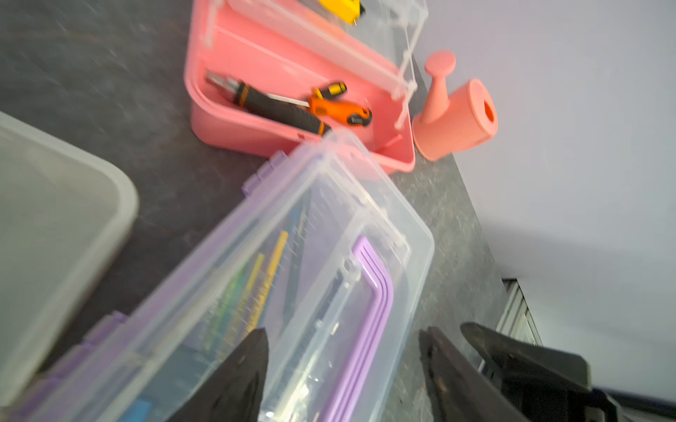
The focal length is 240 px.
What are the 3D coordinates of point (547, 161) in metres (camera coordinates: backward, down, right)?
(-0.473, -0.087, 0.415)

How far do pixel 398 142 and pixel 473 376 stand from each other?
0.307 m

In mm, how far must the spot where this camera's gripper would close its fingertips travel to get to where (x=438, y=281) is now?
373

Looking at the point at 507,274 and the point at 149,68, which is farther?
the point at 507,274

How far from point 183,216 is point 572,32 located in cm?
63.9

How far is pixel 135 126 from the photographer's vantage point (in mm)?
210

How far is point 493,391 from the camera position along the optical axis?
6.4cm

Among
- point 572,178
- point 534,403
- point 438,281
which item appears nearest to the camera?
point 534,403

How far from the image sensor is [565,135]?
0.446 metres

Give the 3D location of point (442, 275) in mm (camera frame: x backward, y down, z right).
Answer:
(-428, 114, 185)

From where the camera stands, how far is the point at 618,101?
1.290 feet

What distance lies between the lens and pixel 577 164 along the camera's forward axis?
0.447m

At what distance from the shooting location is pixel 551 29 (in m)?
0.417

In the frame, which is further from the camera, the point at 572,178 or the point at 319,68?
the point at 572,178

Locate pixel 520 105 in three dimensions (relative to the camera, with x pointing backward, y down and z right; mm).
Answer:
(-473, -192, 361)

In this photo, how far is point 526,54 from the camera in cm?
44.7

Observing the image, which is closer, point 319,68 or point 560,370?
point 560,370

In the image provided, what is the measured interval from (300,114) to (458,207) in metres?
0.400

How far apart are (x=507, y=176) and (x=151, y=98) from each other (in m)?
0.624

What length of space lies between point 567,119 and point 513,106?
0.090 meters

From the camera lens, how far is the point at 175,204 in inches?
8.47

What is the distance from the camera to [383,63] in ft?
1.039

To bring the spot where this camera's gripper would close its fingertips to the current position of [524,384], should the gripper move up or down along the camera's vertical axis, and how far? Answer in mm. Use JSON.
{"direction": "down", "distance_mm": 77}

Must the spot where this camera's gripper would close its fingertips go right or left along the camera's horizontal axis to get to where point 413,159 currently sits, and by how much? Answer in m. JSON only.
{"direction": "right", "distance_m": 0.099}

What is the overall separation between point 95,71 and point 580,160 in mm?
704

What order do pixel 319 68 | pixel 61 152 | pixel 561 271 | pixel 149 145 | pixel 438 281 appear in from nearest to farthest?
pixel 61 152 < pixel 149 145 < pixel 319 68 < pixel 438 281 < pixel 561 271

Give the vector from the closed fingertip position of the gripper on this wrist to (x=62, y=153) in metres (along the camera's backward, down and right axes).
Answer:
(-0.033, -0.078, -0.151)
